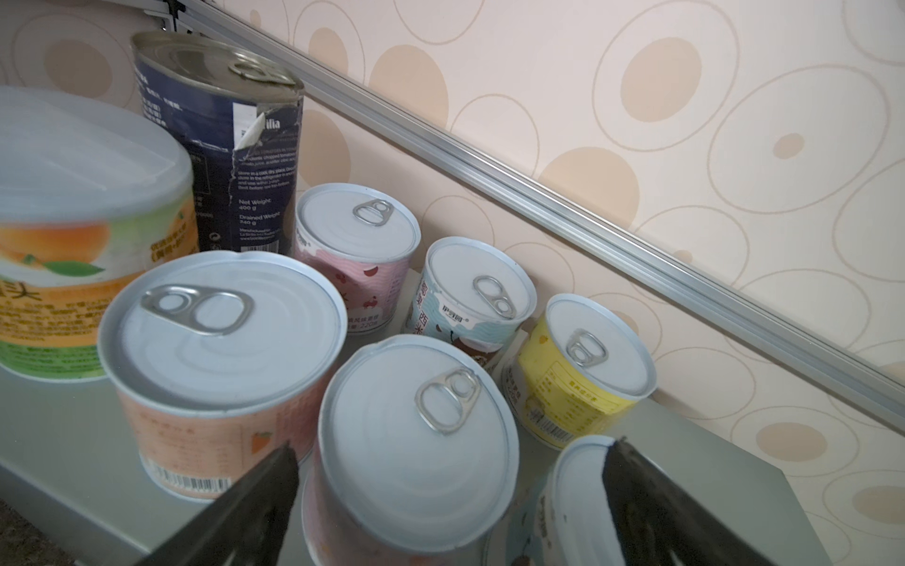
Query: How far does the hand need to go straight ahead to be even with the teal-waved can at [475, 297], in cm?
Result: About 9.8 cm along the axis.
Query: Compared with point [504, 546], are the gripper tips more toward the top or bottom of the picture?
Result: The gripper tips are nearer the top of the picture than point [504, 546].
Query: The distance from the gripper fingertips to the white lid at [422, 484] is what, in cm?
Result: It measures 1.5 cm.
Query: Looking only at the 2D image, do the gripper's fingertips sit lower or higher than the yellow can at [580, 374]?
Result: The gripper's fingertips are lower in the 2D image.
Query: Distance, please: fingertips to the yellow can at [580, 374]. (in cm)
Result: roughly 10.3 cm
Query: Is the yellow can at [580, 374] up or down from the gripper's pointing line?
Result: Shift down.
